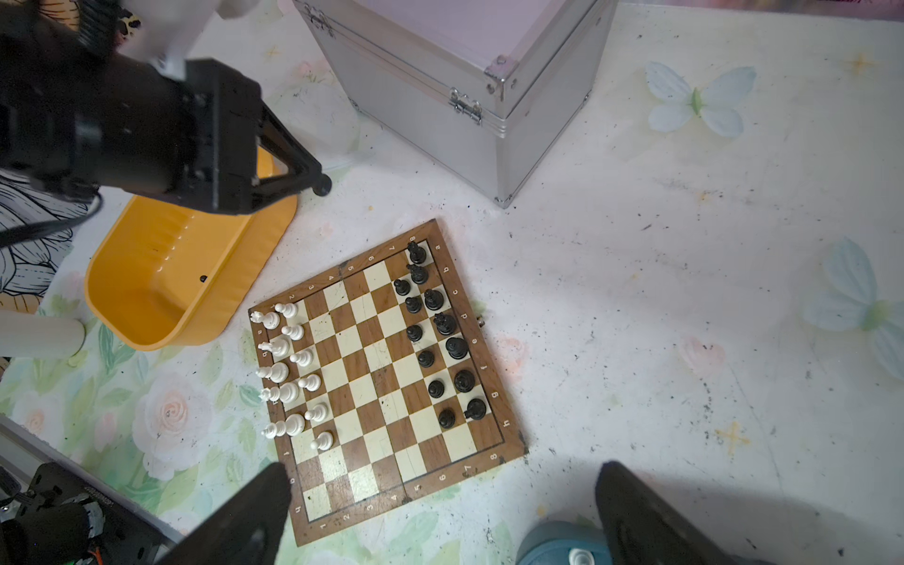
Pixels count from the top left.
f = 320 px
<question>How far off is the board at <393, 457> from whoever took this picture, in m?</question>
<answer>I'd estimate 0.304 m.</answer>
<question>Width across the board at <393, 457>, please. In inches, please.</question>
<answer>It's about 9.3 in across.</answer>
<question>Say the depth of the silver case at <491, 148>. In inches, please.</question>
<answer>Close to 10.6 in.</answer>
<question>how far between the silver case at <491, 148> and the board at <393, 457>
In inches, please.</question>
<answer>11.0 in or so.</answer>
